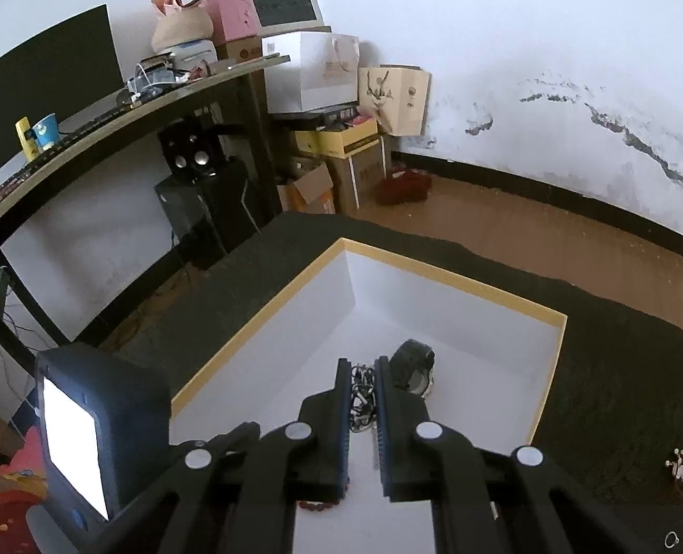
distant one of point <236, 242>, point <139, 115>: point <236, 242>
Euclidean point <139, 115>–point <608, 430>: 93.2 centimetres
point <470, 227> depth estimate: 123.3 centimetres
true distance point <470, 227> to point <568, 462>: 112.7 centimetres
more distant of point <615, 237> / point <568, 462>: point <615, 237>
camera range to point <608, 430>: 22.5 centimetres
